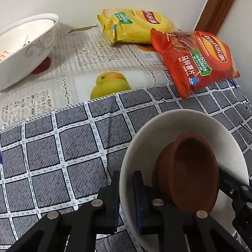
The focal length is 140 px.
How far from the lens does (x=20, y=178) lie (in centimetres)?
11.6

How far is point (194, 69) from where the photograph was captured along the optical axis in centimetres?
17.1

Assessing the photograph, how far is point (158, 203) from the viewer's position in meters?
0.072

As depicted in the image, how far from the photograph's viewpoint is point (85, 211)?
0.064 metres

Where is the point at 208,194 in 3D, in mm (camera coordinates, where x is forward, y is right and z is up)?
(98, 72, -57)

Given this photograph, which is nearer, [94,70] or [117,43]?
[94,70]

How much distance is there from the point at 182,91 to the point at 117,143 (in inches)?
4.34

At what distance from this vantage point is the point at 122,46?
244 millimetres

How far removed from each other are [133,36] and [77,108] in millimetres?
169

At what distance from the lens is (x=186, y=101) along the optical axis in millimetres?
197

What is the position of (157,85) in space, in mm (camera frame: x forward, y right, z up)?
(198, 46, 60)

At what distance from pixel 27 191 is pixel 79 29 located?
33.2 centimetres

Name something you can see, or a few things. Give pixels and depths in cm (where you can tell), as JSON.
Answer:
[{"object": "fruit-print cloth", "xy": [87, 70], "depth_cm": 19.8}, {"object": "large lemon-print bowl", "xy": [9, 54]}, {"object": "white bowl", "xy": [193, 126], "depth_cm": 12.1}, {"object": "brown dish", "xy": [193, 174], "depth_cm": 10.9}, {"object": "grey checked cloth", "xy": [47, 158], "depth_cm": 13.1}, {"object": "yellow chip bag", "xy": [135, 26], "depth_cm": 21.2}]

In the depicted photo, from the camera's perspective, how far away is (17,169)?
11.9 centimetres

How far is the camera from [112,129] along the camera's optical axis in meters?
0.156

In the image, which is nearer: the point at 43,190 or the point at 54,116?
the point at 43,190

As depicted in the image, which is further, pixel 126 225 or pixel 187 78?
pixel 187 78

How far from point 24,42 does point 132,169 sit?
1.053 feet
